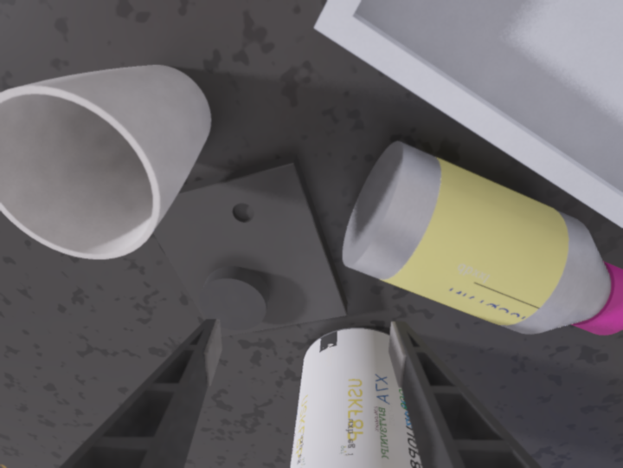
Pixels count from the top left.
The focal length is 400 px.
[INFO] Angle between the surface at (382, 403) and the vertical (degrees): 0
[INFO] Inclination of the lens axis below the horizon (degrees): 58
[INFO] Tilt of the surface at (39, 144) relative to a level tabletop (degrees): 85
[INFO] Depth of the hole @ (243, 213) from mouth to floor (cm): 0.3
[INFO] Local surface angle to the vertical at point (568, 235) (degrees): 25
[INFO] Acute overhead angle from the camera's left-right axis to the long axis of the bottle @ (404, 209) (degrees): 22
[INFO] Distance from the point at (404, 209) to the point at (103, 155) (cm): 11.9
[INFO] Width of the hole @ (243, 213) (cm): 1.0
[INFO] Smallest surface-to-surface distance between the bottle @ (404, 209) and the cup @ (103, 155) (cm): 6.7
